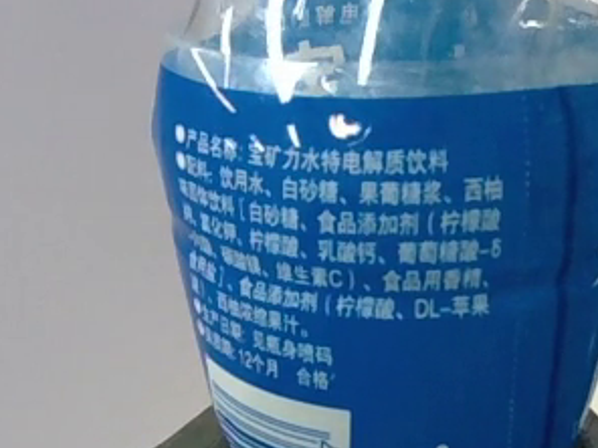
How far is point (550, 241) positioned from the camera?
0.272 ft

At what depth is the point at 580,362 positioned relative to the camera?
9.3 centimetres

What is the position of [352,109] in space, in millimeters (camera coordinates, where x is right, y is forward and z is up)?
(5, 79, 10)

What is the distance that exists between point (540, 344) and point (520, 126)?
0.024m

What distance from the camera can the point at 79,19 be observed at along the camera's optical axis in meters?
0.909

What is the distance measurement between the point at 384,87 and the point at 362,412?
33 millimetres

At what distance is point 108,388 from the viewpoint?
0.861 metres

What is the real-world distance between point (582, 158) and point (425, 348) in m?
0.024

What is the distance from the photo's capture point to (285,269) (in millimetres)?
86

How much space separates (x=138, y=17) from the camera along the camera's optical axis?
0.963 meters

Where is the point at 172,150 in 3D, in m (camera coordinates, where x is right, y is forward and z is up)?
(-0.012, 0.092, 0.007)

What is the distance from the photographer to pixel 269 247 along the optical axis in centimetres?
8.6

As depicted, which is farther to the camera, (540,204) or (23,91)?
(23,91)

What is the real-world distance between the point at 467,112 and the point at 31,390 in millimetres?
784

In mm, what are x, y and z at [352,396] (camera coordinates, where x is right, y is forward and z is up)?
(6, 89, -18)

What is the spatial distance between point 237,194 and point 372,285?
0.051 feet

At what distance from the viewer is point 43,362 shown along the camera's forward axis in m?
0.818

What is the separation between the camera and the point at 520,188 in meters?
0.080

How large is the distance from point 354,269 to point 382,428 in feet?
0.061

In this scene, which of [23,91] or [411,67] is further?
[23,91]
